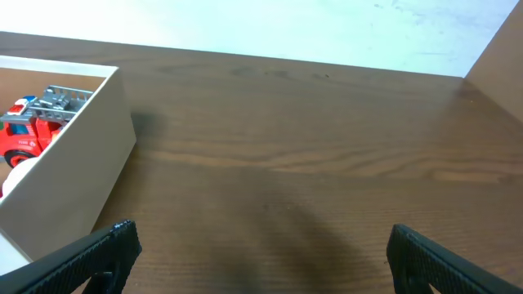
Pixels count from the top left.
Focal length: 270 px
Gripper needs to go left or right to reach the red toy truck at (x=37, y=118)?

left

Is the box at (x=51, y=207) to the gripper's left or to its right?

left

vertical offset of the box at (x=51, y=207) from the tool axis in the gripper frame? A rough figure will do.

0.05 m down

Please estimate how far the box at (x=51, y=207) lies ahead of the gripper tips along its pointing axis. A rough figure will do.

0.08 m

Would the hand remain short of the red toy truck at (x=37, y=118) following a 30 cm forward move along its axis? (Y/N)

N

